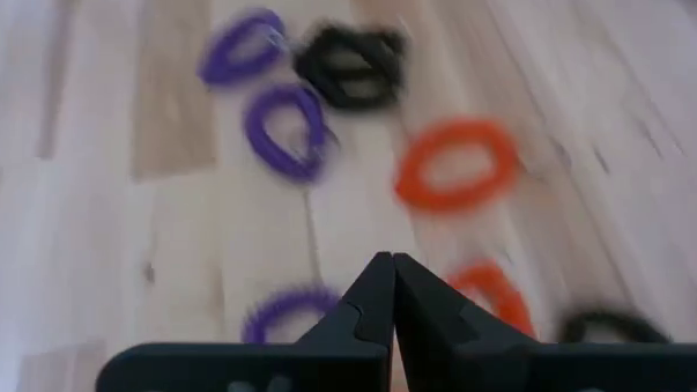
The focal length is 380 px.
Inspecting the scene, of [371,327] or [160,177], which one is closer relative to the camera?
[371,327]

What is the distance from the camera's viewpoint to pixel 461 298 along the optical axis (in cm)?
7.5

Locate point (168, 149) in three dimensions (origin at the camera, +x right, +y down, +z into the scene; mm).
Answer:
(-94, -24, 199)

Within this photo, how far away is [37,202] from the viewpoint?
0.194 meters

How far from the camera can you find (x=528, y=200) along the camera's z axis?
0.167 metres

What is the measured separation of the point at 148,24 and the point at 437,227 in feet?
0.713

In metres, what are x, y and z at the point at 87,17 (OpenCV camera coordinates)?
(-0.169, -0.115, 0.247)

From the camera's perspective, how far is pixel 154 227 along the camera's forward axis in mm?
181

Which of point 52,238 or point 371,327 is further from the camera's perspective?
point 52,238

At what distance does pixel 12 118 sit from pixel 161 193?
11.3 centimetres

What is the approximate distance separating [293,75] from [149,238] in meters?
0.111

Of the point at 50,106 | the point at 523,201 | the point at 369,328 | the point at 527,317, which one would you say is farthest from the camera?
the point at 50,106

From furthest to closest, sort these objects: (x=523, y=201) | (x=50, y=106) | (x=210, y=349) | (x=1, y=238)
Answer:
1. (x=50, y=106)
2. (x=1, y=238)
3. (x=523, y=201)
4. (x=210, y=349)

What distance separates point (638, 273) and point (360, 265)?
11.5 centimetres

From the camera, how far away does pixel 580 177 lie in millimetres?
169

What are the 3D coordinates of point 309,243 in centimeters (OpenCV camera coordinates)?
(-1.8, 2.1, 17.0)

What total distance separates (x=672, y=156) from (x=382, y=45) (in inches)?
5.79

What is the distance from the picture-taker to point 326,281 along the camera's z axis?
16.2 cm

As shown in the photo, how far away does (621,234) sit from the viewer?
0.157m

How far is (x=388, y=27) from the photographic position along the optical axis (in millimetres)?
217

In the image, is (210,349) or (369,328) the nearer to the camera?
(210,349)

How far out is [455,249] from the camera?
162 millimetres

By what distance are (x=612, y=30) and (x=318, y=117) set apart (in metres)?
0.167
